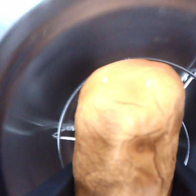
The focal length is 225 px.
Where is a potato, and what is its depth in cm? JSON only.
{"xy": [128, 148], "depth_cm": 7.7}
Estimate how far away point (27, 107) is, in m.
0.11
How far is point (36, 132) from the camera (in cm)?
12.0
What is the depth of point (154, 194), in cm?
8.0
